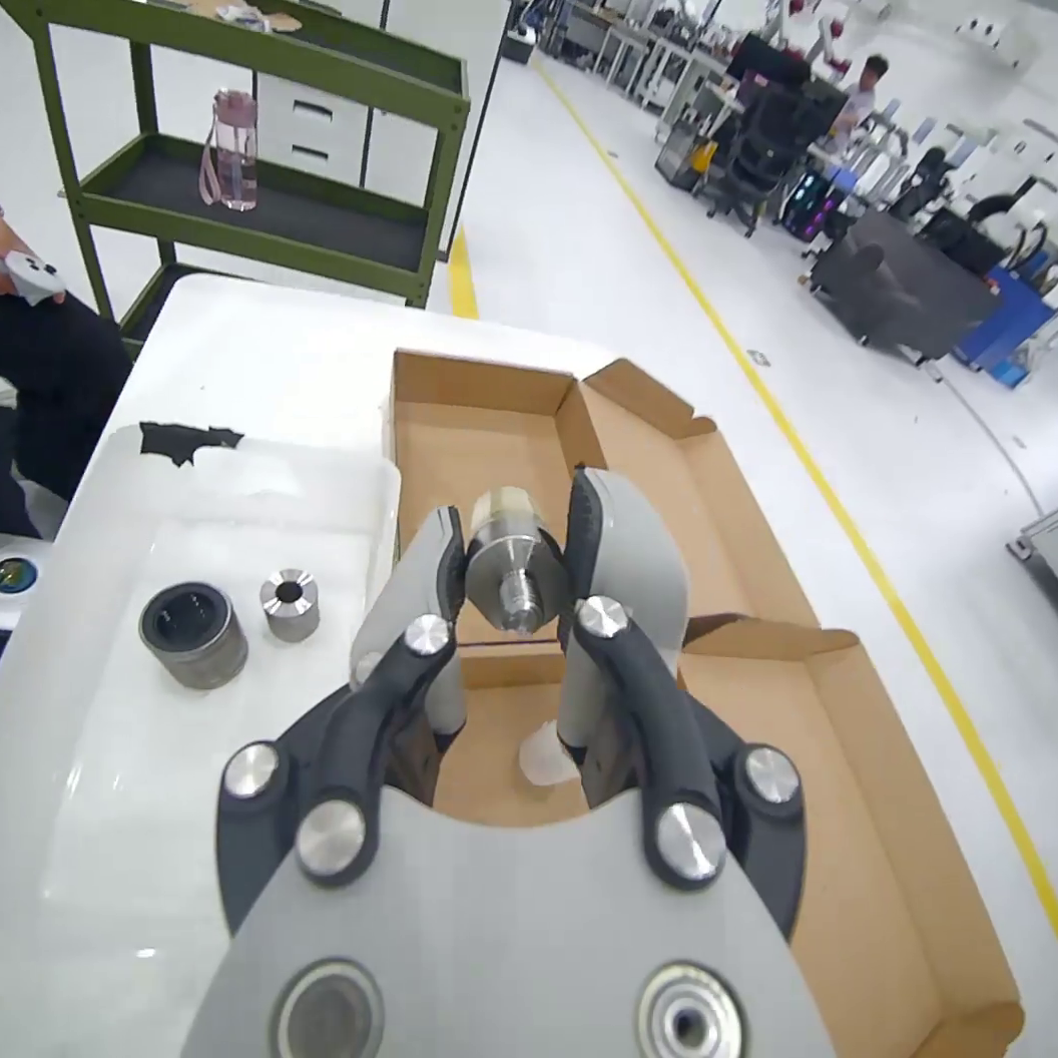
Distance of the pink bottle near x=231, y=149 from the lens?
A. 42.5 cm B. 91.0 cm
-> B
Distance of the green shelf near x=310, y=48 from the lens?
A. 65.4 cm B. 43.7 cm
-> A
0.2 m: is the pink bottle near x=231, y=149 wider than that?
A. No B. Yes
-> A
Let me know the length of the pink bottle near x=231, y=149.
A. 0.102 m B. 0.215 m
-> B
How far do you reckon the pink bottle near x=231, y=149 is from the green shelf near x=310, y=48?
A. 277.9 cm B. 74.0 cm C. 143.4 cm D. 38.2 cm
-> D
